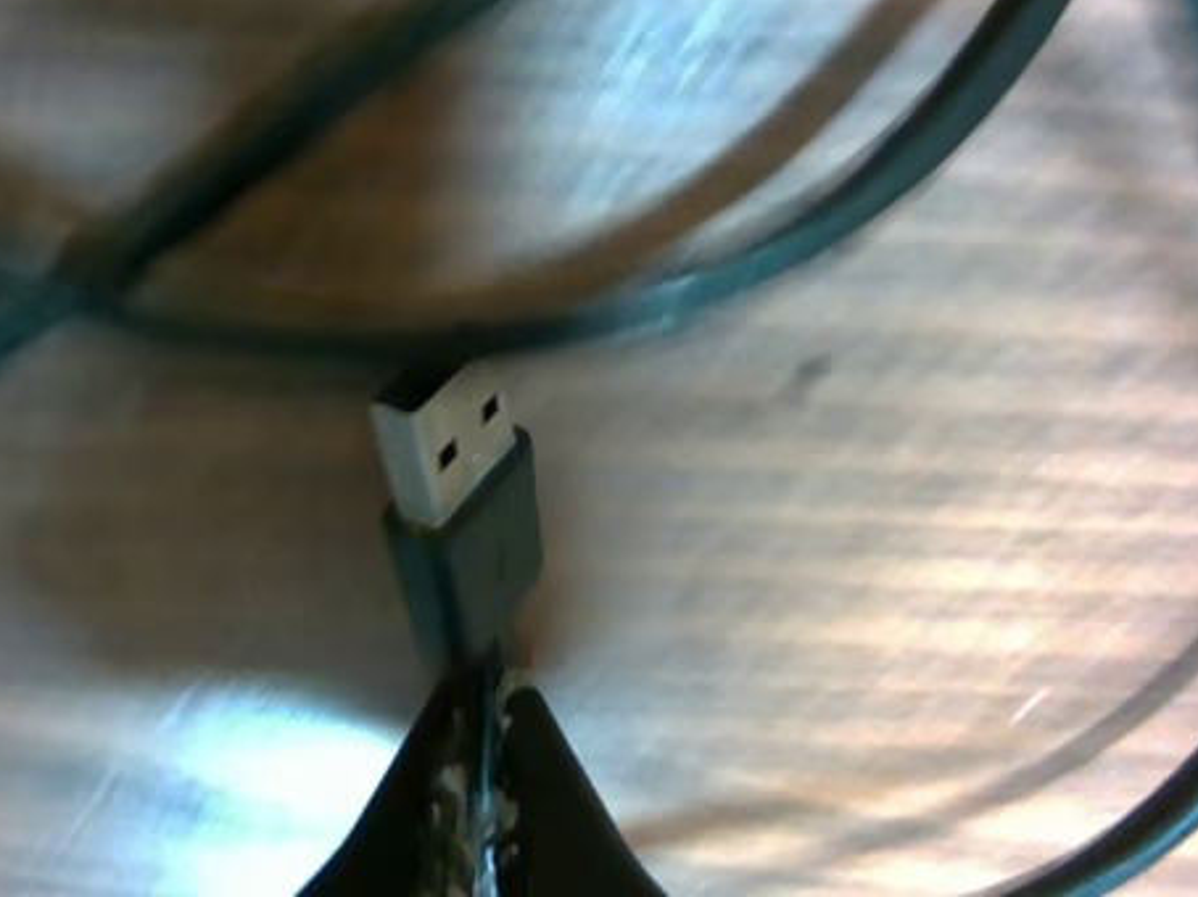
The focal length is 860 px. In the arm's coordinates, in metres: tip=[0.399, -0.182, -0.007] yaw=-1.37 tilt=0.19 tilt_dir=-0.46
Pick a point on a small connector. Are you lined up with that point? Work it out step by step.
Small connector: pixel (460, 518)
Going straight down, the gripper lands at: (485, 721)
Gap right in the picture ≈ -0.003 m
Gap up in the picture ≈ 0.028 m
Picture right, in the arm's axes = (cos(yaw), sin(yaw)) = (cos(-1.37), sin(-1.37)) = (0.199, -0.980)
Picture up, in the arm's axes = (-sin(yaw), cos(yaw)) = (0.980, 0.199)
Move = gap right × picture right + gap up × picture up = -0.003 × (0.199, -0.980) + 0.028 × (0.980, 0.199) = (0.027, 0.009) m
Goal = tip + move = (0.399, -0.182) + (0.027, 0.009) = (0.426, -0.173) m
Length of the move = √(0.027² + 0.009²) = 0.028 m
Lined up (within 0.02 m)? 0.028 ≥ 0.02, so no
